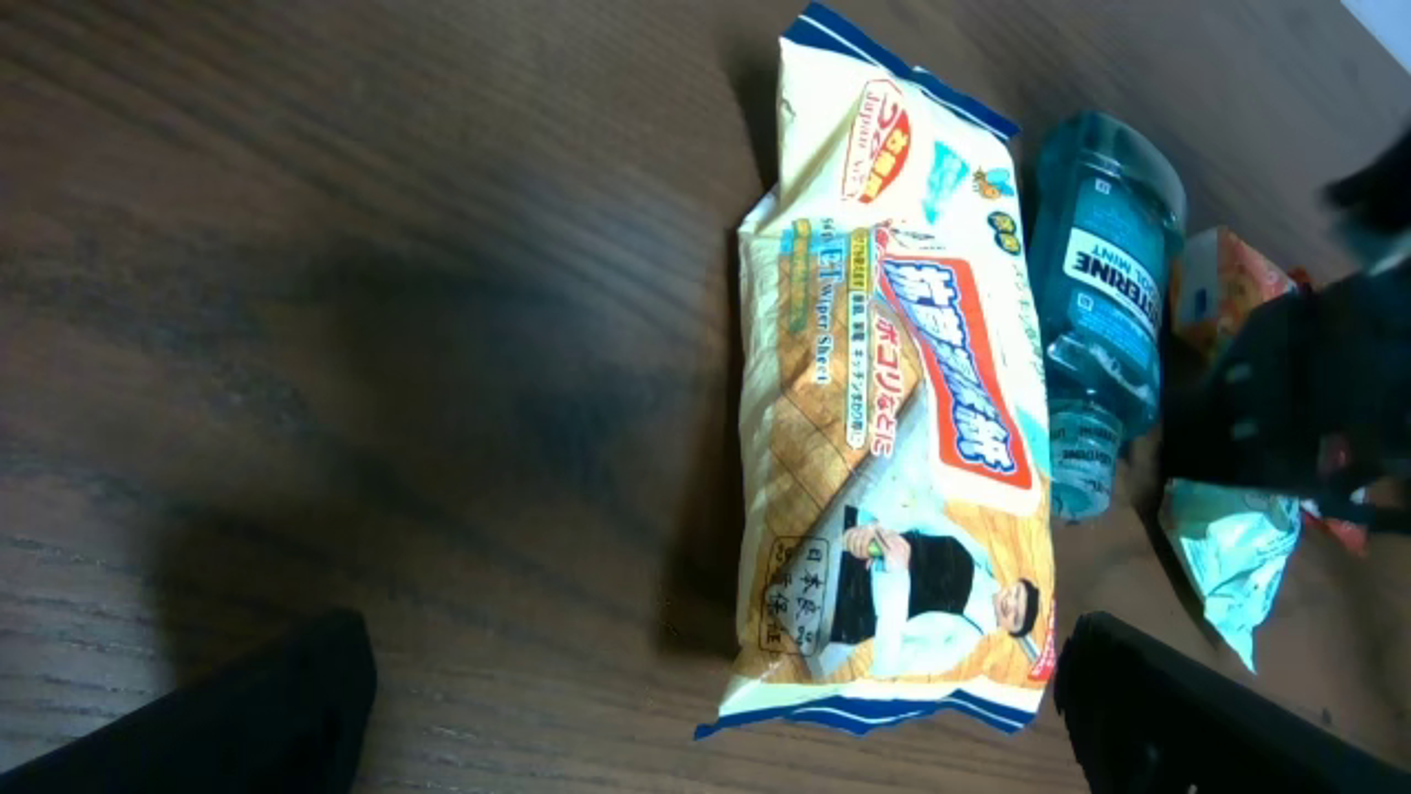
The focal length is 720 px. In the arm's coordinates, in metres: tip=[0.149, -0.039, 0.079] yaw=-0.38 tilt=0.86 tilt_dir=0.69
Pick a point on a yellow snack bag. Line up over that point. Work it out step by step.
Yellow snack bag: pixel (896, 420)
Spot straight below the gripper: (517, 625)
Error right in the image ≈ 0.081 m
Error up in the image ≈ 0.051 m
Image right, in the arm's axes = (cos(yaw), sin(yaw)) = (cos(-0.38), sin(-0.38)) = (0.929, -0.371)
Image up, in the arm's axes = (-sin(yaw), cos(yaw)) = (0.371, 0.929)
Move = error right × image right + error up × image up = 0.081 × (0.929, -0.371) + 0.051 × (0.371, 0.929) = (0.094, 0.017) m
Target = tip + move = (0.149, -0.039) + (0.094, 0.017) = (0.243, -0.022) m
Length of the move = √(0.094² + 0.017²) = 0.096 m
Lined up before moving (within 0.02 m)? 0.096 ≥ 0.02, so no
